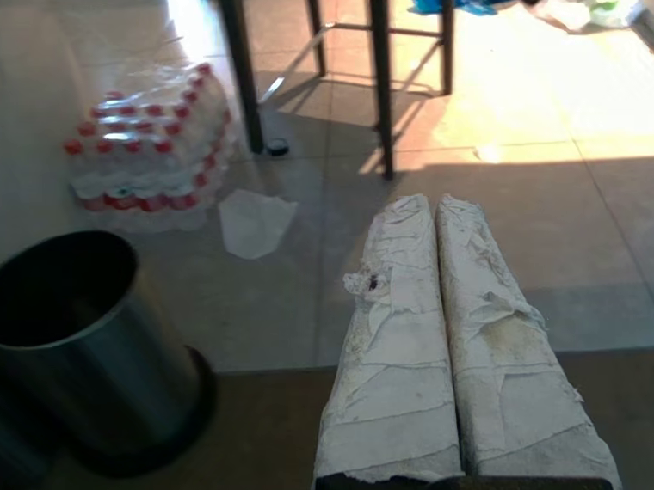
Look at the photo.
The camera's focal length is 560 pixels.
Input: What's the biggest dimension of the bin seen at (70, 315)?
A) 14.2 inches
B) 9.0 inches
Output: A
